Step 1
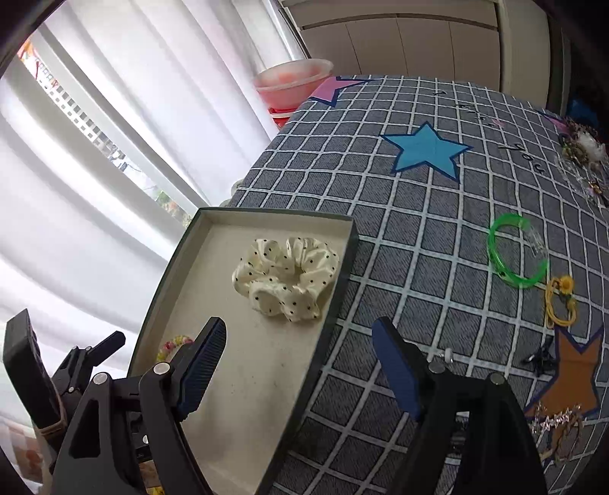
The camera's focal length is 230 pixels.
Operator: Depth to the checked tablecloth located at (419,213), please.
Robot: Roughly 21.5 cm from the viewpoint.
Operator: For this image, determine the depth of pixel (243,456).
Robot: 16.0 cm from the camera.
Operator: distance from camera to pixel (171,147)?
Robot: The camera is 58.8 cm from pixel (171,147).
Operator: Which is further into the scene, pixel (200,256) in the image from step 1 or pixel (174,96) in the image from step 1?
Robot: Farther: pixel (174,96) in the image from step 1
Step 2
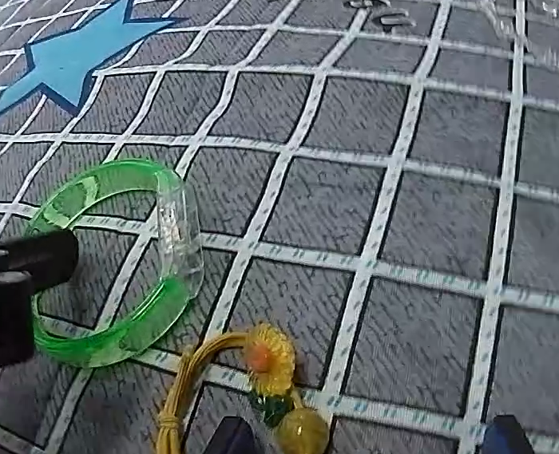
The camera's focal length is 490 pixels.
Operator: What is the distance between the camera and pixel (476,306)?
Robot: Close to 13.2 cm.
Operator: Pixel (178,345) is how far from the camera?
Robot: About 14.5 cm.
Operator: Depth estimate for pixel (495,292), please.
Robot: Estimated at 13.3 cm.
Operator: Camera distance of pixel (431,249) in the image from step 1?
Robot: 19.5 cm from the camera.
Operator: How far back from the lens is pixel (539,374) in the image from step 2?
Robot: That's 11.6 cm.
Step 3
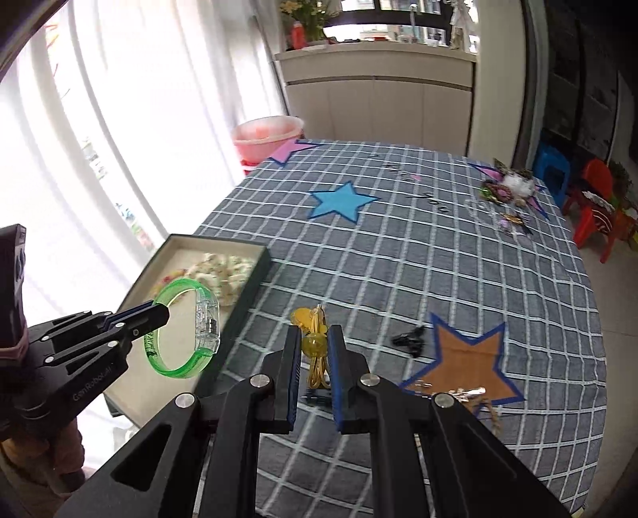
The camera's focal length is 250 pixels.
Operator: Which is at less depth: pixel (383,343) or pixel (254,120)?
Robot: It's pixel (383,343).
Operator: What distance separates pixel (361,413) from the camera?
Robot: I'd estimate 6.7 cm.
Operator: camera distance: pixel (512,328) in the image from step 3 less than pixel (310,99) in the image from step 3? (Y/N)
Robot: Y
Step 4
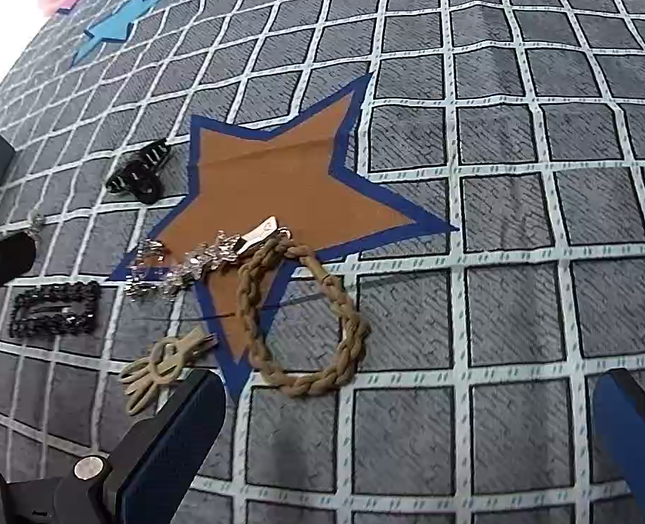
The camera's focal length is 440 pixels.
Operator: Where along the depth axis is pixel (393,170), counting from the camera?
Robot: 18.1 cm or so.
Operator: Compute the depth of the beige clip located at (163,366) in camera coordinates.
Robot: It's about 17.2 cm away.
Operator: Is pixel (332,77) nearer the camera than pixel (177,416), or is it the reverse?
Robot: Pixel (177,416), by the look of it.
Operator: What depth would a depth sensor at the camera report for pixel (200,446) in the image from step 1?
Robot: Maybe 17.4 cm.
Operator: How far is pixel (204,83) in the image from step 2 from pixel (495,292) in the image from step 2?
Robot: My estimate is 15.5 cm.
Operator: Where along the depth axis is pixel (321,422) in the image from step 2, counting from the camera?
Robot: That's 11.8 cm.
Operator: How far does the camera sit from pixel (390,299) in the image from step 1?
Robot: I'd estimate 19.0 cm.
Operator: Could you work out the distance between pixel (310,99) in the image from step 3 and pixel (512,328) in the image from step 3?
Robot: About 158.4 cm apart.
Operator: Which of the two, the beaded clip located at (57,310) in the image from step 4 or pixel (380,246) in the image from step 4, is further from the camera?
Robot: Looks like the beaded clip located at (57,310) in the image from step 4.
